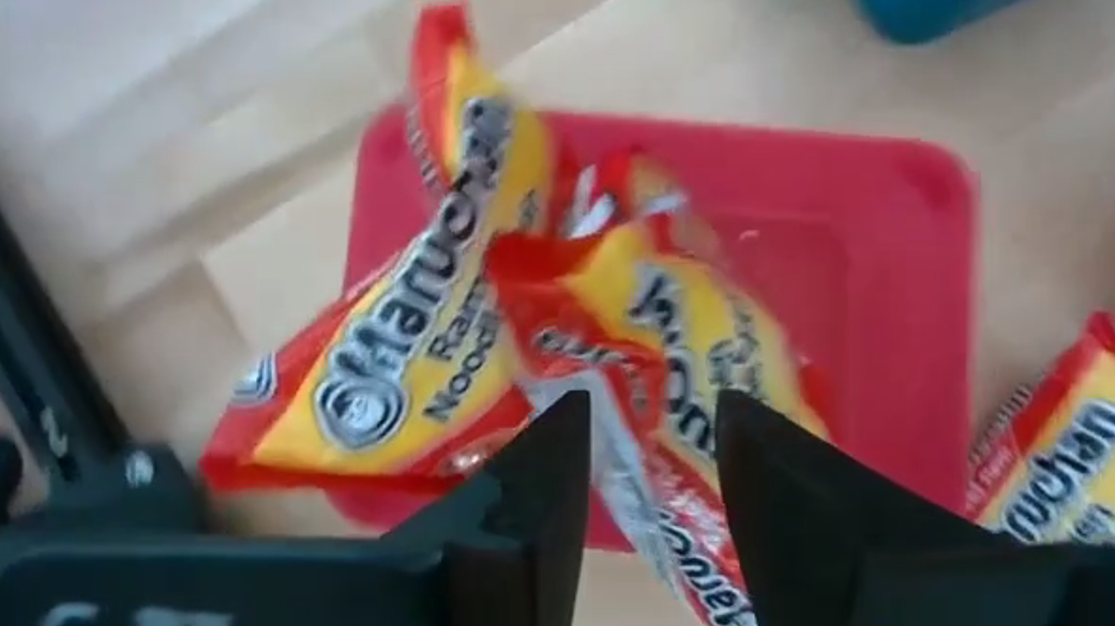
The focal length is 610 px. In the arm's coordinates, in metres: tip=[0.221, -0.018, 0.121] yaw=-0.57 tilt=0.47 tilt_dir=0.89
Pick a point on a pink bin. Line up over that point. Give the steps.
Pink bin: pixel (891, 281)
Spot straight below the gripper: (637, 408)
Offset right in the image ≈ 0.103 m
Offset up in the image ≈ 0.041 m
Image right, in the arm's axes = (cos(yaw), sin(yaw)) = (cos(-0.57), sin(-0.57)) = (0.842, -0.540)
Image up, in the arm's axes = (-sin(yaw), cos(yaw)) = (0.540, 0.842)
Move = offset right · image right + offset up · image up = 0.103 · (0.842, -0.540) + 0.041 · (0.540, 0.842) = (0.109, -0.021) m
Goal = tip + move = (0.221, -0.018) + (0.109, -0.021) = (0.330, -0.039) m
Length of the move = √(0.109² + (-0.021)²) = 0.111 m
Lined up before the move (within 0.02 m)? 0.111 ≥ 0.02, so no
